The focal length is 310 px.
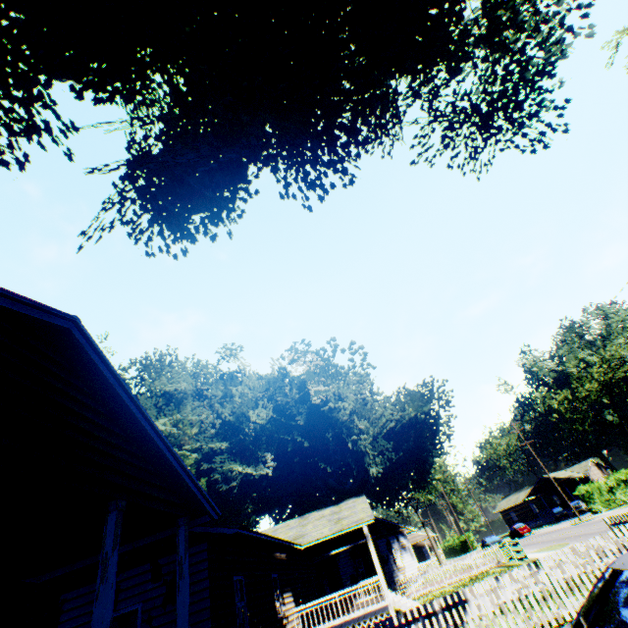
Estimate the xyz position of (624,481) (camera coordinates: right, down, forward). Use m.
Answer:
(37.18, 20.03, 37.59)

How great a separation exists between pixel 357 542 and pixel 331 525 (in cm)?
984

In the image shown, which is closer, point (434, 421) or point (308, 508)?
point (434, 421)

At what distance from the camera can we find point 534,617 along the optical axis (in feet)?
26.4

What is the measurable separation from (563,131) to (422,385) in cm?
2090

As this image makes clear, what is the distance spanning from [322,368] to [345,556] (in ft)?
55.8

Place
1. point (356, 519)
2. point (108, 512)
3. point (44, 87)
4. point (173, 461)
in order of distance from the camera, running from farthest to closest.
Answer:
point (356, 519)
point (44, 87)
point (173, 461)
point (108, 512)

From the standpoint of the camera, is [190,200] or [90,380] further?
[190,200]

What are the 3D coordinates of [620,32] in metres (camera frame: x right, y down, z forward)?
(16.42, -15.05, 16.81)

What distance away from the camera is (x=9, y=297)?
13.8ft

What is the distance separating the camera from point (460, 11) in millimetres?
8852

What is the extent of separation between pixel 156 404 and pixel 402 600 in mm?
23359

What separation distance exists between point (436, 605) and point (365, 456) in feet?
29.6

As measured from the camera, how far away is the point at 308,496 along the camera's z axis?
27.2m

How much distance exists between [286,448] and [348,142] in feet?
82.0

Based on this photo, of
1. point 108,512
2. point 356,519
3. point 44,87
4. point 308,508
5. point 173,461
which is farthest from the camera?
point 308,508

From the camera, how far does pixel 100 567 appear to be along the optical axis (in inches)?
200

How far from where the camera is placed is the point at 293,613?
16.4 meters

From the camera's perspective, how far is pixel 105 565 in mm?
5074

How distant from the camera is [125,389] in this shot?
19.7 ft

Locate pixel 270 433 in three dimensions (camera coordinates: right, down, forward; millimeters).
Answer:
(-3811, 10406, 27406)

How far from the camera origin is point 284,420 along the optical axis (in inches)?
1060

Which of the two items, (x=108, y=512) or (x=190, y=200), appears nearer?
(x=108, y=512)
